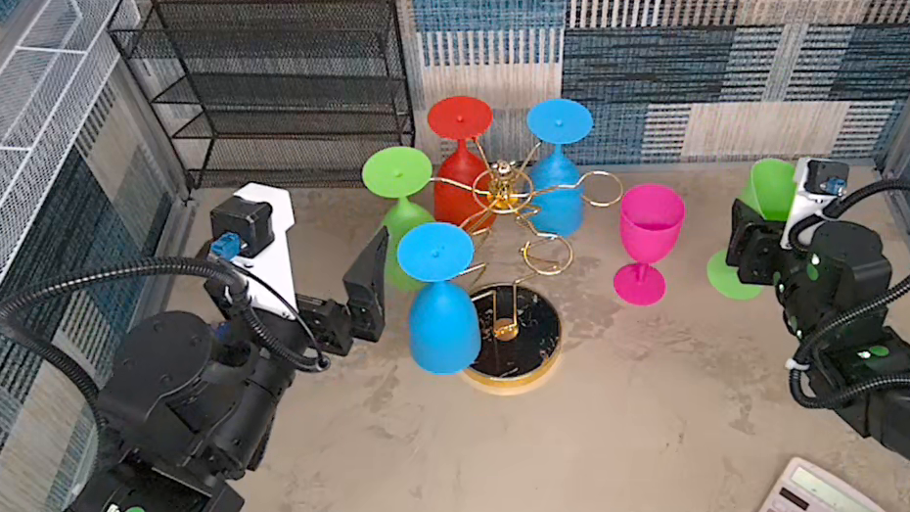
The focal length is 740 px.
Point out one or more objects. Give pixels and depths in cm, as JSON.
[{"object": "magenta plastic wine glass", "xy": [651, 217], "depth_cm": 95.6}, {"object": "black mesh shelf rack", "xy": [219, 58], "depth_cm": 109.0}, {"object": "red plastic wine glass", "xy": [461, 191], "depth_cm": 79.7}]
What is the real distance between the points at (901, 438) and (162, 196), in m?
1.116
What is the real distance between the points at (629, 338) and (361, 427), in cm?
38.0
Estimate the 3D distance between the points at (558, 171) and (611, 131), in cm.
35.3
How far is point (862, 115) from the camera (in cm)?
119.6
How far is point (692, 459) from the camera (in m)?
0.920
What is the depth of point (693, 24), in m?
1.070
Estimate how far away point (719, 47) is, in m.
1.106
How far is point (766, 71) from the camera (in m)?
1.140
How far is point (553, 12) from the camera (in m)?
1.047
